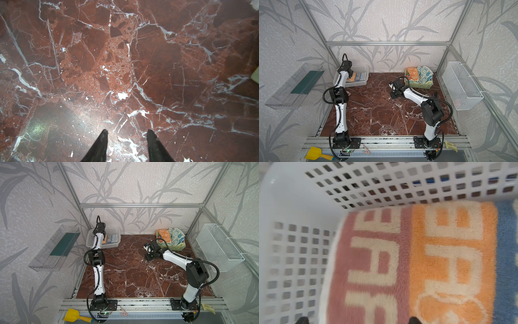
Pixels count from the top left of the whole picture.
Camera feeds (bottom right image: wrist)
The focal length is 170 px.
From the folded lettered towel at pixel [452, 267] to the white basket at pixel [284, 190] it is 162 millimeters.
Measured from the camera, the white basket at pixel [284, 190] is 147 millimeters away.
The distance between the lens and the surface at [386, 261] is 158 millimeters.
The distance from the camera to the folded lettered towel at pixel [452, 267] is 153 millimeters.
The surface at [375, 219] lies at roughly 168 millimeters from the camera.
